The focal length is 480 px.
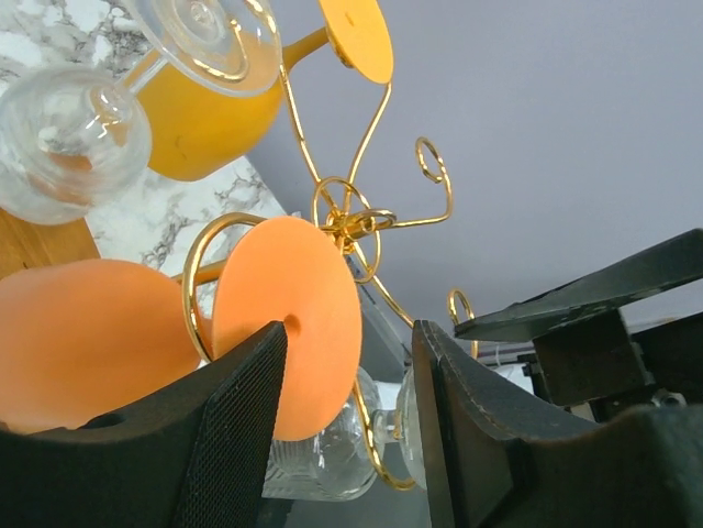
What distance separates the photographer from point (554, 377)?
24.5cm

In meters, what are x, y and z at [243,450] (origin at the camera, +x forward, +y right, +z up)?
(0.100, -0.023, -0.039)

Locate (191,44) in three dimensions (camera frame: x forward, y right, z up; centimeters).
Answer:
(17.2, -5.7, 7.8)

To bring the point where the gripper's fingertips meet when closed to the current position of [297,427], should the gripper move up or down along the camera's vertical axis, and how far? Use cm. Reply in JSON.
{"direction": "down", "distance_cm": 3.2}

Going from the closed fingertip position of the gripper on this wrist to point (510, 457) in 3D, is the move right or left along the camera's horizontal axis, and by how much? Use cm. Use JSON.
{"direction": "right", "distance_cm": 1.8}

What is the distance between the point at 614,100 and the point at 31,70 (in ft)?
1.98

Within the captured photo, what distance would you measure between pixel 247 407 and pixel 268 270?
0.06m

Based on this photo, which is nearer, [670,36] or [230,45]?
[230,45]

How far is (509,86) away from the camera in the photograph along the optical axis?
55.6 cm

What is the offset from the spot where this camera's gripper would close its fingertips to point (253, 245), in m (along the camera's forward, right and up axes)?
(0.001, -0.030, 0.026)

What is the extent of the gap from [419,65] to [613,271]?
0.43 meters

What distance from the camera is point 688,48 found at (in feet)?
1.56

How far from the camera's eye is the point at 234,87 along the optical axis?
18.0 cm

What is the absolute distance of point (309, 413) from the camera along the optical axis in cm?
15.8

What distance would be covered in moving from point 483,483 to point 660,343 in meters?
0.21

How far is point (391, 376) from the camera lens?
0.85m

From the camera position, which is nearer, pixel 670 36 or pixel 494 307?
pixel 670 36

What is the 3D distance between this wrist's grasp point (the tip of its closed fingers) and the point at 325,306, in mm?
28

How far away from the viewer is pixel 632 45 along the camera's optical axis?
48.9 centimetres

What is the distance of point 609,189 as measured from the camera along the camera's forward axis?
59.7 centimetres

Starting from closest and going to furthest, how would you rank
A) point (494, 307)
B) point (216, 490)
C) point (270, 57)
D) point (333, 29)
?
point (216, 490) → point (270, 57) → point (333, 29) → point (494, 307)

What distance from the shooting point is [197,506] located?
0.07 meters

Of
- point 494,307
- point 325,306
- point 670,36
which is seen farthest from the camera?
point 494,307

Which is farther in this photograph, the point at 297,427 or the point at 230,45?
the point at 230,45

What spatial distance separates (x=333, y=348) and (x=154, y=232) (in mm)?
414

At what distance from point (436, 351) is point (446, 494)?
1.26 inches

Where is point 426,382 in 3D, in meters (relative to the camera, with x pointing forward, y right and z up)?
(0.117, 0.019, -0.029)
